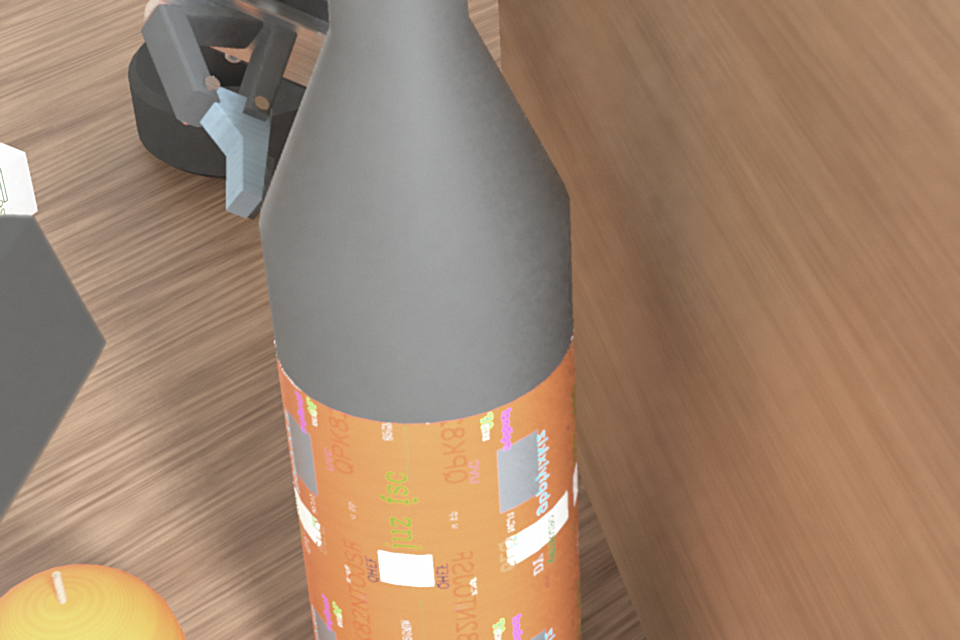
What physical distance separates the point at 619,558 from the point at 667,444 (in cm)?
10.2

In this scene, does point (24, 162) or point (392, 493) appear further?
point (24, 162)

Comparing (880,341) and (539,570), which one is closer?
(880,341)

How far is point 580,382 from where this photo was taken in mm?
661

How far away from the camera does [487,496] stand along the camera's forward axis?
0.499 meters

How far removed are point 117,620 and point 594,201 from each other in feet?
0.600

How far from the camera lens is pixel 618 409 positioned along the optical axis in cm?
61.0

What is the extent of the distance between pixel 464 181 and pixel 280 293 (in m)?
0.056

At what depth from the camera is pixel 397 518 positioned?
50.1cm

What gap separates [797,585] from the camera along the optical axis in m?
0.455

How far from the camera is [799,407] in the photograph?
0.430m

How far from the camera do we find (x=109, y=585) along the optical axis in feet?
1.893

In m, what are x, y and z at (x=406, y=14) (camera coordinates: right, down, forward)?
(-0.016, -0.067, 0.441)

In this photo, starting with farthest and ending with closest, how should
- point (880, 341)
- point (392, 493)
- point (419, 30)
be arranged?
point (392, 493) → point (419, 30) → point (880, 341)

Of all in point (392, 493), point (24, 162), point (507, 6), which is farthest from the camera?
point (24, 162)

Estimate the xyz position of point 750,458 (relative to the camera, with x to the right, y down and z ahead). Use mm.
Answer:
(64, 33, 475)

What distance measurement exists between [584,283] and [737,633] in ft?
0.488

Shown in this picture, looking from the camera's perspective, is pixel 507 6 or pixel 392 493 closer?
pixel 392 493

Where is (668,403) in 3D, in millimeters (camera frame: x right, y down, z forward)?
(51, 23, 546)

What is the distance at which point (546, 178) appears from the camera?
18.80 inches

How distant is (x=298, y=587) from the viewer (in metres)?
0.653

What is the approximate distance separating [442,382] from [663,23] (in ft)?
0.333

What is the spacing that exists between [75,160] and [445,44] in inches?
17.82
